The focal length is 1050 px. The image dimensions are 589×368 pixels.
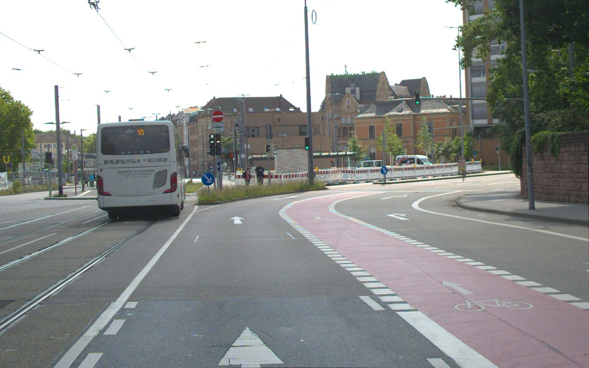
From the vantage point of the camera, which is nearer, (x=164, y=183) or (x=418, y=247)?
(x=418, y=247)

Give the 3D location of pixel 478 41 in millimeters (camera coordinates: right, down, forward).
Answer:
(10272, -7623, 58065)

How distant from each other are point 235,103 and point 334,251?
32917 millimetres

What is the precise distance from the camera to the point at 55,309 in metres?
11.7

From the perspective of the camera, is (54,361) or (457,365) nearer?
(457,365)

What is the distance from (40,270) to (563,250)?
28.8ft

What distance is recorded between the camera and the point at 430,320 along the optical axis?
10.2 metres

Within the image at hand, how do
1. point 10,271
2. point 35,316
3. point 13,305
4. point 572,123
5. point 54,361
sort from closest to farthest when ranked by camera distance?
point 54,361
point 35,316
point 13,305
point 10,271
point 572,123

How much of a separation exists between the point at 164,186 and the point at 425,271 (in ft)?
64.4

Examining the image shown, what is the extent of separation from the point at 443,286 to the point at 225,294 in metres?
2.70

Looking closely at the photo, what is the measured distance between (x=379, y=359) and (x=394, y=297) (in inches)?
156

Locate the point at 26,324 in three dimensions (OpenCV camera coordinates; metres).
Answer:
(-2.70, 1.45, 10.66)

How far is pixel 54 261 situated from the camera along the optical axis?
1861 cm

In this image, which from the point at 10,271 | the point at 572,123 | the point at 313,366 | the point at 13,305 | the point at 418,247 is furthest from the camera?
the point at 572,123

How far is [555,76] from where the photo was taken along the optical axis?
173 ft

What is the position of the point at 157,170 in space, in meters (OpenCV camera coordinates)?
(-4.29, -0.32, 33.36)

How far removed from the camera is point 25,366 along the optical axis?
823cm

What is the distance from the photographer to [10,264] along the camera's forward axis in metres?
18.3

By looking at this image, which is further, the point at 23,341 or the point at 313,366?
the point at 23,341

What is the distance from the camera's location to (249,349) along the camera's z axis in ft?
28.8

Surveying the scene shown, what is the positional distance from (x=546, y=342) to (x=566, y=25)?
104 ft

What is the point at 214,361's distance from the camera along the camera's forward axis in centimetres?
837

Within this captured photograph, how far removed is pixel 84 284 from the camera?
14.4m
